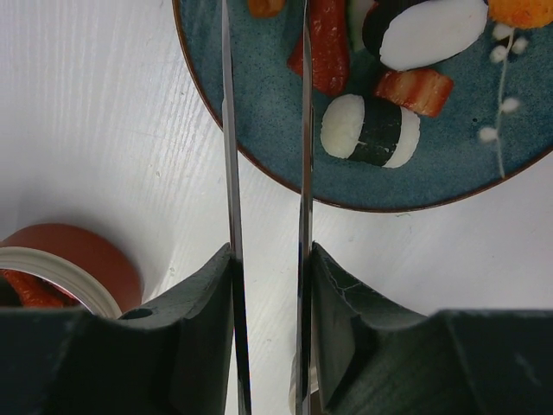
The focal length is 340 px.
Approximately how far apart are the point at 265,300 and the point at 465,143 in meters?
0.180

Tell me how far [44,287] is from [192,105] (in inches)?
7.40

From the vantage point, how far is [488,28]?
0.163 m

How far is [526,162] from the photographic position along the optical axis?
0.174 metres

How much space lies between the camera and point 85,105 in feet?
0.681

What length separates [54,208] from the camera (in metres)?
0.247

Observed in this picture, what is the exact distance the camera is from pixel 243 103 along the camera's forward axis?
0.590 feet

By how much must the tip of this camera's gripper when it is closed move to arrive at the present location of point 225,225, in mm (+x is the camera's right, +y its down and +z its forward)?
(-34, -5, 91)

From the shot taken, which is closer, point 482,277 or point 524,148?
point 524,148

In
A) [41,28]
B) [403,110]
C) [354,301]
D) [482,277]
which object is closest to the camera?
[354,301]

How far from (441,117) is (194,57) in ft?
0.437

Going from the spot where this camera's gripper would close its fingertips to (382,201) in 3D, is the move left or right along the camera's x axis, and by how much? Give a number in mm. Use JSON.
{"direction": "right", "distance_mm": 63}

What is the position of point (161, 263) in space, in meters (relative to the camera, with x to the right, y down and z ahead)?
(-0.090, 0.043, 0.263)

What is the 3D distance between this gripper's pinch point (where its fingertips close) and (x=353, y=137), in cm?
6.5

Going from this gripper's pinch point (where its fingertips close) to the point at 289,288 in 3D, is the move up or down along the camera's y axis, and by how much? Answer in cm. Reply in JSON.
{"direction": "down", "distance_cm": 4.5}

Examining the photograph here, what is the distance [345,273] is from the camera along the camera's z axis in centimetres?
10.4

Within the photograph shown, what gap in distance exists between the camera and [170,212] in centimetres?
24.0

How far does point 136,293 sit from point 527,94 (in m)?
0.282

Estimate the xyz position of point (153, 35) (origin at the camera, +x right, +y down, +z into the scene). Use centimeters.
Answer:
(-6.8, -9.6, 18.5)

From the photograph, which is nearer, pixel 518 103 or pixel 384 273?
pixel 518 103

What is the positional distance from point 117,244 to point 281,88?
17.2cm

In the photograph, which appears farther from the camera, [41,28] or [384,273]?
[384,273]

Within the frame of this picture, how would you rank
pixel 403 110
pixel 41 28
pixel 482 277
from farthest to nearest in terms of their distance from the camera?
pixel 482 277, pixel 41 28, pixel 403 110

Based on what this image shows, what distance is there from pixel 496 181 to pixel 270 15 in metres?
0.145

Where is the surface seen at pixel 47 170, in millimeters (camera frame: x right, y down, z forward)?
(-159, -26, 232)

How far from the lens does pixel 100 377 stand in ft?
0.107

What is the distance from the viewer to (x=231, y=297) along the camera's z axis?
0.310ft
